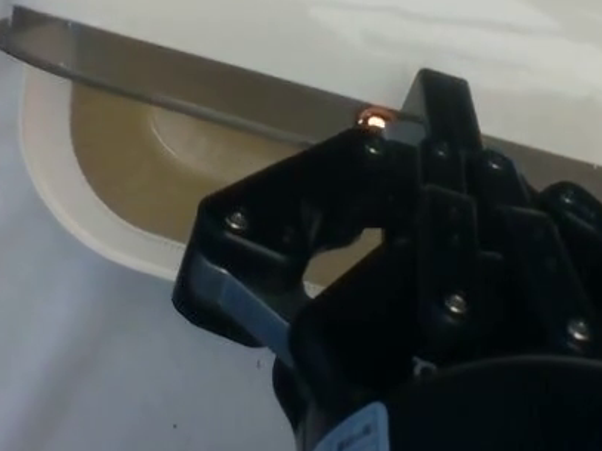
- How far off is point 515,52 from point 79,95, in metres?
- About 0.228 metres apart.
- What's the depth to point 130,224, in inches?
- I'd say 16.9 inches.
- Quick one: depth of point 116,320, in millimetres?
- It's 591 millimetres away.
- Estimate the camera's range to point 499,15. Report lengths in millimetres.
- Its depth is about 265 millimetres.
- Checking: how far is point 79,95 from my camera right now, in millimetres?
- Roughly 422 millimetres.
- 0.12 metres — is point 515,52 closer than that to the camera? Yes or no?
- no
